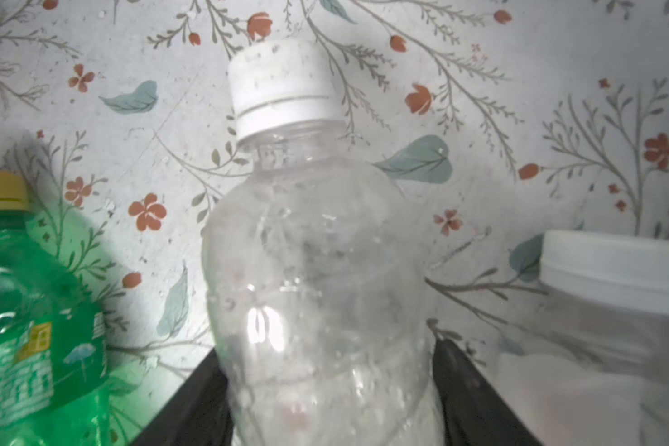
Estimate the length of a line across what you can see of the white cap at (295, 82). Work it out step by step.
Real size ≈ 2.8 cm
Edge pixels: (231, 95), (331, 76)
Size in pixels = √((331 - 231)² + (95 - 76)²) = 102 px
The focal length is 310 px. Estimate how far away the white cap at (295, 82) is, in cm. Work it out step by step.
Distance = focal length · real size / size in pixels = 310 · 2.8 / 102 = 8.5 cm
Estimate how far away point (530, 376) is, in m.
0.122
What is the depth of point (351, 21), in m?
0.133
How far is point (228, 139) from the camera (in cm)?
13.6
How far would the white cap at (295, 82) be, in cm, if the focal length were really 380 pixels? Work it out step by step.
Distance = focal length · real size / size in pixels = 380 · 2.8 / 102 = 10.4 cm
